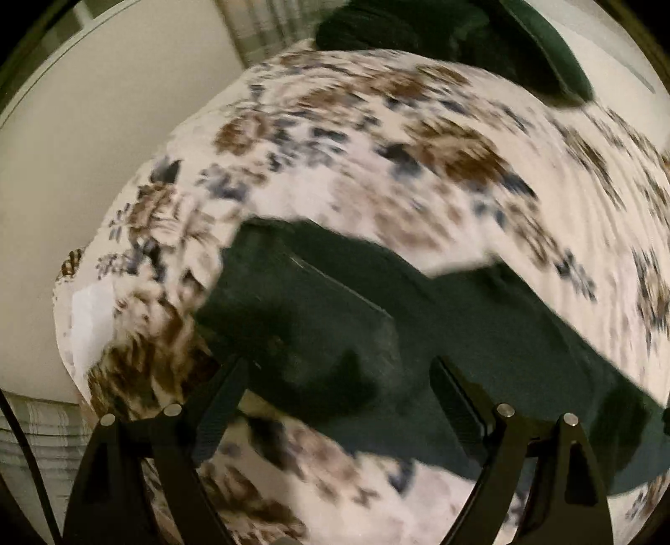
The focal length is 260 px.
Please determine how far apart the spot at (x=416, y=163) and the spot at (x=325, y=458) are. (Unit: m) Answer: 0.352
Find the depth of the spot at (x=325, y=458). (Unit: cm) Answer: 19.2
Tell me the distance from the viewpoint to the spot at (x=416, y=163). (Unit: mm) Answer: 301
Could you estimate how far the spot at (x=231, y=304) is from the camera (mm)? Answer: 234
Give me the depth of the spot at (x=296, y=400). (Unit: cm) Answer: 20.3
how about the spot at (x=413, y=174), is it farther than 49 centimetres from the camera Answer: nope
